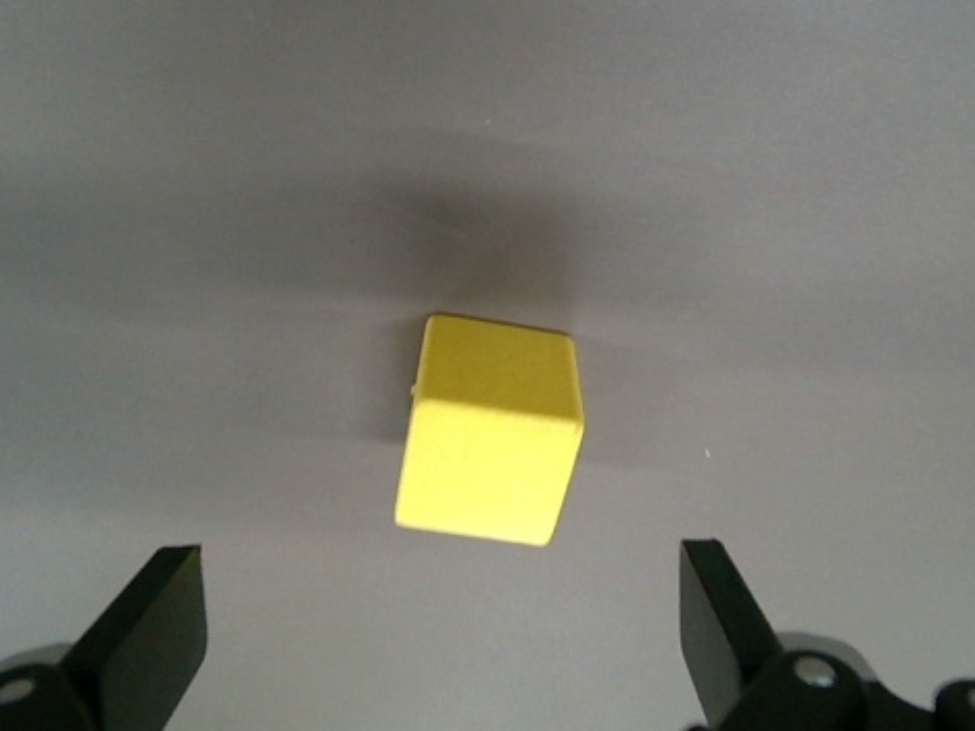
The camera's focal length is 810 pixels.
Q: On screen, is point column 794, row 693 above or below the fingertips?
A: below
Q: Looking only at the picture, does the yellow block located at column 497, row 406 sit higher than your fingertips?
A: yes
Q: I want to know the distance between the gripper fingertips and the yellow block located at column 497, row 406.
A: 0.073 m
